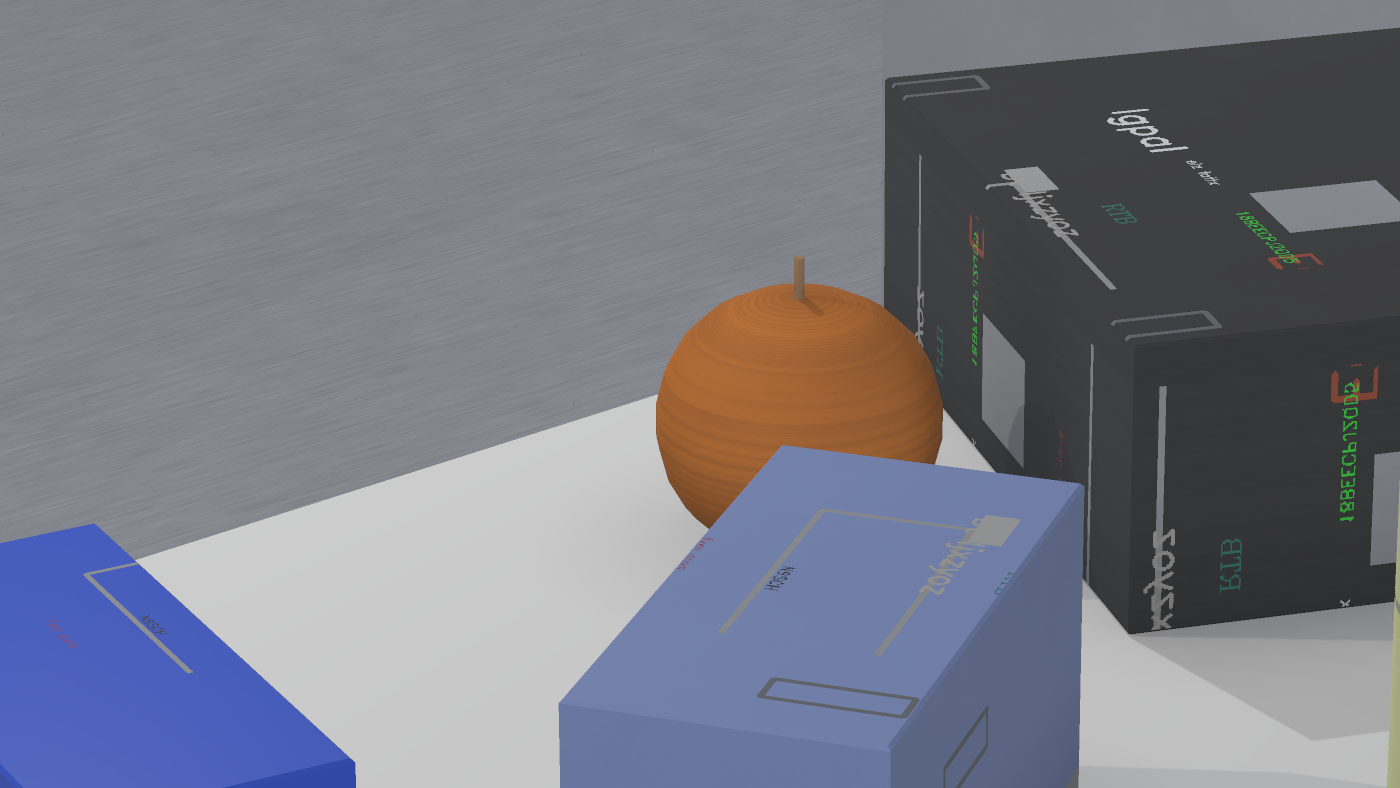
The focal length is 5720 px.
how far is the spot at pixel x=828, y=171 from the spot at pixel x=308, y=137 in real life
0.38 m
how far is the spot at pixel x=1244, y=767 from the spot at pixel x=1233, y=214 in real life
0.17 m
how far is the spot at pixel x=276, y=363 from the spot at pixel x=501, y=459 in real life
2.26 m
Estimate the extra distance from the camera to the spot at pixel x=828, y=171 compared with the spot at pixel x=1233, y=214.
2.62 m
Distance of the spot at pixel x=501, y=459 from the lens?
1.43 m
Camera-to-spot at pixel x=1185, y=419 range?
1.31 m
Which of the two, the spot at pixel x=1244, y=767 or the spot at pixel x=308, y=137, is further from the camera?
the spot at pixel x=308, y=137
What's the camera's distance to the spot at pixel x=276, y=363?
3.68 m
